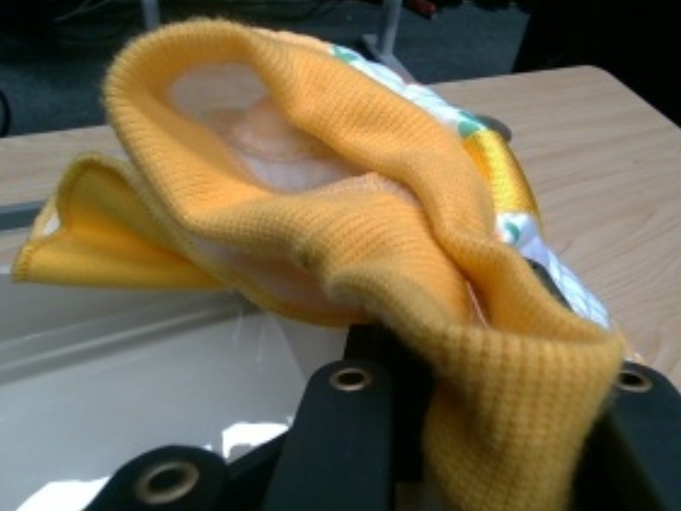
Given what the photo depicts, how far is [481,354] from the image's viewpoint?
0.207ft

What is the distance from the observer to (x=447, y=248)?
0.272ft

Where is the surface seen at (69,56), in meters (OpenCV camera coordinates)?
(-0.795, -0.588, 1.677)

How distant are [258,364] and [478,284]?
0.244 meters

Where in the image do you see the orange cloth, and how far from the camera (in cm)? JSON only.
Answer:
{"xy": [403, 236], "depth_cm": 8.2}

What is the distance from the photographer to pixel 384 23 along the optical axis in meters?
1.829

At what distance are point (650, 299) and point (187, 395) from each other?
0.336 meters

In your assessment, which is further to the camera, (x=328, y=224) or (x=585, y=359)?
(x=328, y=224)

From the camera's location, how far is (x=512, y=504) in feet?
0.212

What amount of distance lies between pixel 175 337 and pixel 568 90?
0.509 meters

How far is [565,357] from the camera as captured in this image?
0.061 m

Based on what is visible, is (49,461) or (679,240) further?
(679,240)

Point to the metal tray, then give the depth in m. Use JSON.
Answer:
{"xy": [76, 376], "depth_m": 0.290}

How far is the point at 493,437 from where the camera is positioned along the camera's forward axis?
64 millimetres

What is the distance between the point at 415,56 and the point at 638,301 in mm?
1859

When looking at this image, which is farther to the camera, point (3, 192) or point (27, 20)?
point (27, 20)

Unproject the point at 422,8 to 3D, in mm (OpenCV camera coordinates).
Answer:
(364, -1083, 2293)

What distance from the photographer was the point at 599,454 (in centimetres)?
6.4

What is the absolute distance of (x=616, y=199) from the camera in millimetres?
460
